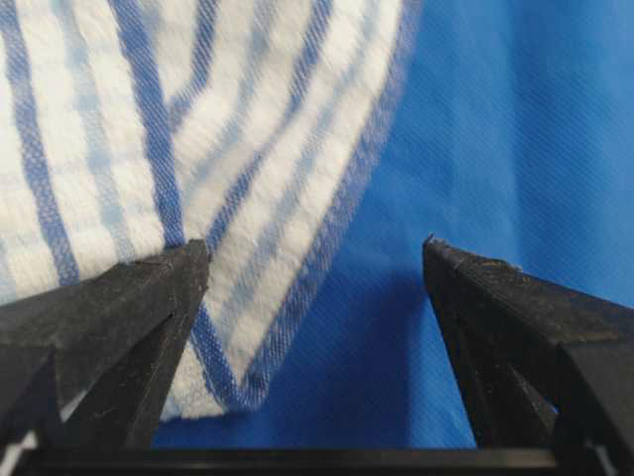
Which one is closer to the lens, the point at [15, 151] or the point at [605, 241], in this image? point at [15, 151]
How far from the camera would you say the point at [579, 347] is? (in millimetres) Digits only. 90
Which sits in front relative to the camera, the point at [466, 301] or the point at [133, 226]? point at [466, 301]
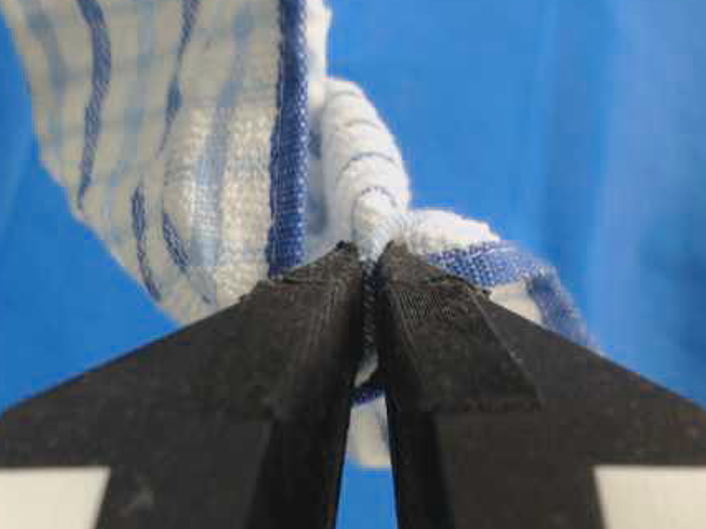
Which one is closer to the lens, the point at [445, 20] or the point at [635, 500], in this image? point at [635, 500]
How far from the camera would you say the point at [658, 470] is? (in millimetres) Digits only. 79
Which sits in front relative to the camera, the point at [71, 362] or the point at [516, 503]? point at [516, 503]
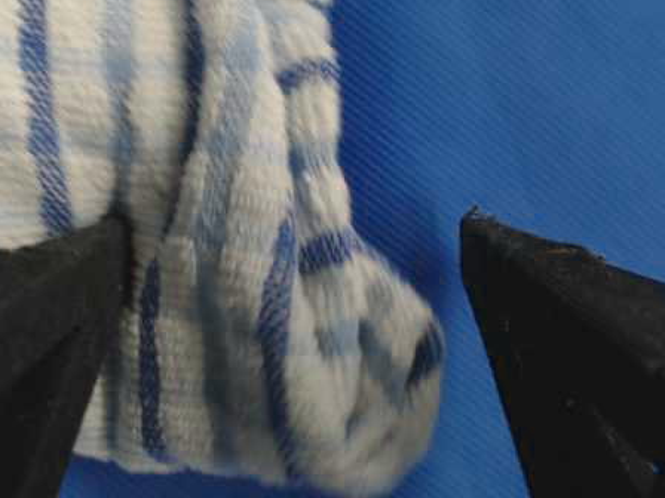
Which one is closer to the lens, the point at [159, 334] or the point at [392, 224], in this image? point at [159, 334]
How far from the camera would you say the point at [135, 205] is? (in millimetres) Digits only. 152
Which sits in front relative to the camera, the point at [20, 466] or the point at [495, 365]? point at [20, 466]
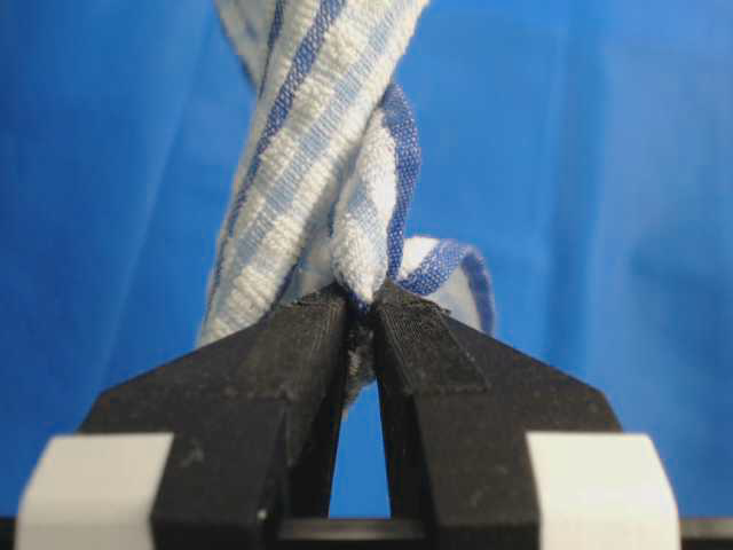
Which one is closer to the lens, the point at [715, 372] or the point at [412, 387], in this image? point at [412, 387]
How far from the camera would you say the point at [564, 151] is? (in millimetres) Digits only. 533
